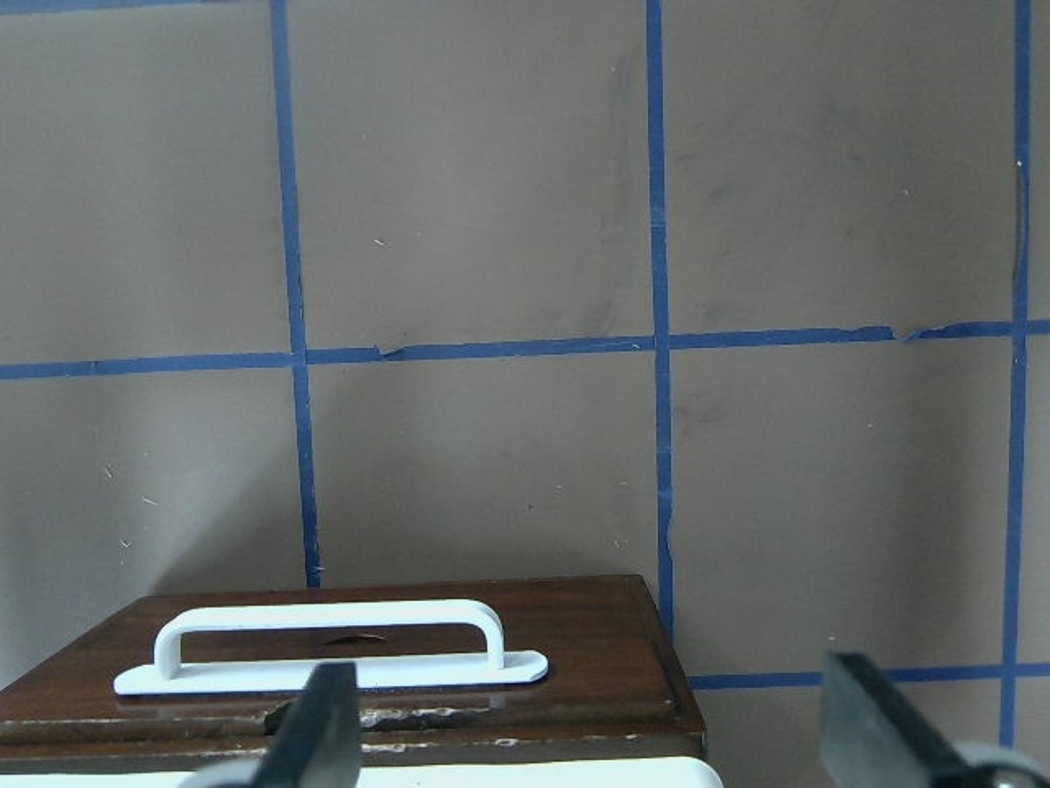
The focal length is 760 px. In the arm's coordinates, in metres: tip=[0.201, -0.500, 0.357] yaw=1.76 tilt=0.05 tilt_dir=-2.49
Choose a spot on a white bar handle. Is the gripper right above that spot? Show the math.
White bar handle: at (420, 611)
Where the gripper would land: (561, 456)
Gap right in the picture ~ -0.072 m
Gap up in the picture ~ -0.056 m
Picture right, in the arm's axes = (cos(yaw), sin(yaw)) = (cos(1.76), sin(1.76)) = (-0.188, 0.982)
Picture up, in the arm's axes = (-sin(yaw), cos(yaw)) = (-0.982, -0.188)
Move = gap right * picture right + gap up * picture up = -0.072 * (-0.188, 0.982) + (-0.056) * (-0.982, -0.188) = (0.069, -0.060) m
New position = tip + move = (0.201, -0.500) + (0.069, -0.060) = (0.270, -0.560) m
Distance to move = sqrt(0.069**2 + (-0.060)**2) = 0.091 m
Lined up (within 0.02 m)? 0.091 >= 0.02, so no
